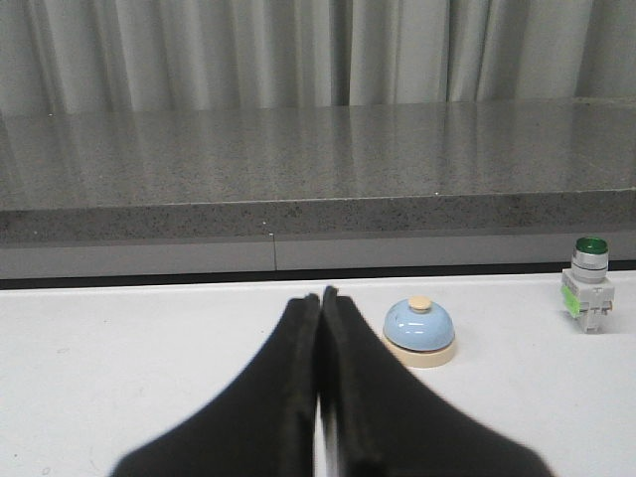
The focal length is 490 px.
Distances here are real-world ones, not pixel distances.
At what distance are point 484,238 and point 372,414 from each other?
0.500 m

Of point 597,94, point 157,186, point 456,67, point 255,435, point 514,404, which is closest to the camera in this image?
point 255,435

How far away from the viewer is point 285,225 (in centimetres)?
51.9

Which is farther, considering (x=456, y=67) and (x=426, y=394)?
(x=456, y=67)

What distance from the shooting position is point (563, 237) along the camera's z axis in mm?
534

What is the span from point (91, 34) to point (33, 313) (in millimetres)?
783

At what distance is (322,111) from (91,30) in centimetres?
53.7

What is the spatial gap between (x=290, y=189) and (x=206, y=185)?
103 millimetres

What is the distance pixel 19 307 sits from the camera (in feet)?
1.685

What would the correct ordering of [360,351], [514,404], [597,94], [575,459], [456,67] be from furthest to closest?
1. [597,94]
2. [456,67]
3. [514,404]
4. [575,459]
5. [360,351]

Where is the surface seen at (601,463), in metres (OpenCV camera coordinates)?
(0.179, 0.157, 0.310)

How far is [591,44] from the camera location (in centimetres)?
108.2

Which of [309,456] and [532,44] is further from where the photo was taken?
[532,44]

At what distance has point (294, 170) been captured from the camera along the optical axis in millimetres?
614

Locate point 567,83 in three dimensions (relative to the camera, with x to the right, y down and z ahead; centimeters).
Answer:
(54.6, -29.1, 107.8)

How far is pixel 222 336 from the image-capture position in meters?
0.453

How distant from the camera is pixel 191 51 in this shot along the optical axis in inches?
41.26

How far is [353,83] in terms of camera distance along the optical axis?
1.067 m

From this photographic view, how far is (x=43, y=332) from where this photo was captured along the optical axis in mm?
471

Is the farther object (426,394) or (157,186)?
(157,186)

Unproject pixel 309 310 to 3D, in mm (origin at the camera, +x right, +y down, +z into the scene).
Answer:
(-2, 22, 114)

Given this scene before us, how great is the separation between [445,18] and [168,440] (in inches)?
42.45

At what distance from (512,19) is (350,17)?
1.125ft
